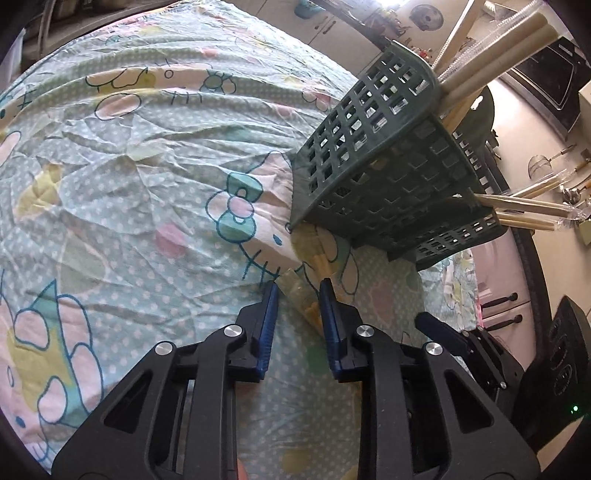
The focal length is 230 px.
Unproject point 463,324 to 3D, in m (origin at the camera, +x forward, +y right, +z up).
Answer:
(0.257, 0.257, -0.135)

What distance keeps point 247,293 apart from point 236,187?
6.3 centimetres

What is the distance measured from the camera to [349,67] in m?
1.224

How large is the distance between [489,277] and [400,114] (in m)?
0.588

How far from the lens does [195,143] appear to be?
12.6 cm

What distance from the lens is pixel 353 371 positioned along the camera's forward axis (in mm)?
67

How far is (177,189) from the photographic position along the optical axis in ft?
0.356

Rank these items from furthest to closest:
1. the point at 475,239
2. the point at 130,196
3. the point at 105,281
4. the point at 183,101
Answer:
1. the point at 475,239
2. the point at 183,101
3. the point at 130,196
4. the point at 105,281

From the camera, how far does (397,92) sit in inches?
3.39

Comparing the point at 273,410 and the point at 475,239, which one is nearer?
the point at 273,410

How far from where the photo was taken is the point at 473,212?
12.8cm

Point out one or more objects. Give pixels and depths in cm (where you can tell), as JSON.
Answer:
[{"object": "green slotted basket", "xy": [388, 177], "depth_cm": 10.8}, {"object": "black appliance", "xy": [561, 373]}]

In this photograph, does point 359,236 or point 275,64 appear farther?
point 275,64

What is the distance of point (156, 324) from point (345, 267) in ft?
0.403

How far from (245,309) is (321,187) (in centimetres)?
7.6

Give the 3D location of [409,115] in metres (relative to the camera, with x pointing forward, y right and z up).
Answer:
(0.077, 0.048, 0.051)

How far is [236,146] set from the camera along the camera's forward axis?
0.144m

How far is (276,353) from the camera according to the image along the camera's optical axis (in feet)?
0.337
